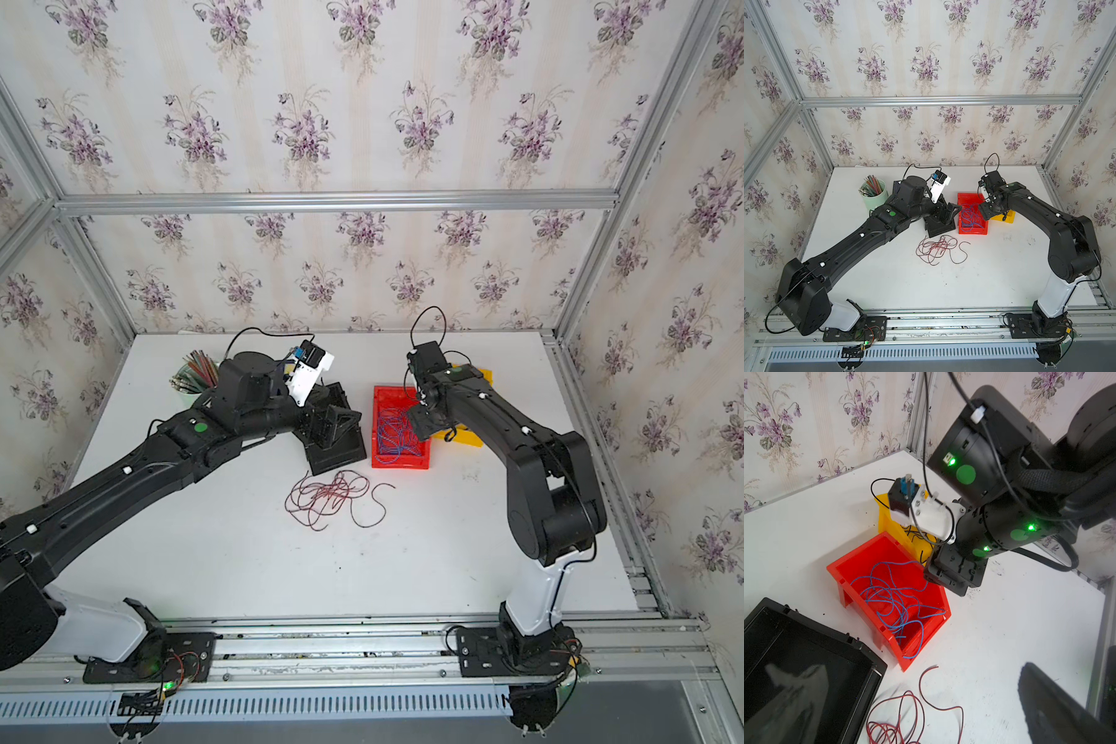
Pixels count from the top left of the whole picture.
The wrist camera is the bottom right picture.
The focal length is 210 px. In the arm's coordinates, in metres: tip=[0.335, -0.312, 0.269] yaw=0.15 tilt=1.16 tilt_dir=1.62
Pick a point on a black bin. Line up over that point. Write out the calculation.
Black bin: at (823, 629)
Where the gripper would land: (882, 714)
Offset right in the image ≈ -0.088 m
Offset up in the image ≈ 0.077 m
Image right, in the arm's axes = (cos(yaw), sin(yaw)) = (cos(0.15), sin(0.15)) = (0.989, 0.149)
Image up, in the arm's axes = (-sin(yaw), cos(yaw)) = (-0.149, 0.989)
Move = offset right × image right + offset up × image up = -0.088 × (0.989, 0.149) + 0.077 × (-0.149, 0.989) = (-0.099, 0.063) m
Target = tip + move = (0.335, -0.312) + (-0.099, 0.063) = (0.236, -0.249) m
Length of the move = √((-0.099)² + 0.063²) = 0.117 m
Already lined up (within 0.02 m)? 0.117 ≥ 0.02, so no
